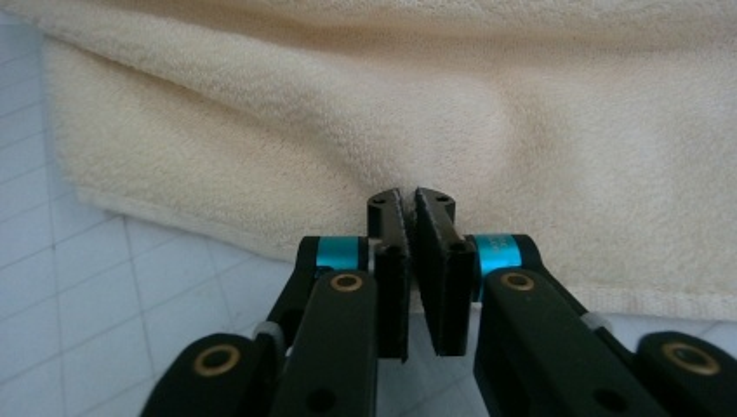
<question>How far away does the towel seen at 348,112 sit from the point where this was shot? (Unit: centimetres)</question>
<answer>10.8 centimetres</answer>
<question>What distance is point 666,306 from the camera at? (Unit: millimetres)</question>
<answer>83 millimetres</answer>
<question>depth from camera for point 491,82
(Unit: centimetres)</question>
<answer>12.7 centimetres</answer>
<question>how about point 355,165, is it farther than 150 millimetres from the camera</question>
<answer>no</answer>
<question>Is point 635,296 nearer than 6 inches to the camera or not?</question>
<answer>yes</answer>
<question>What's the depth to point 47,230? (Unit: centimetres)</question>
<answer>13.0 centimetres</answer>
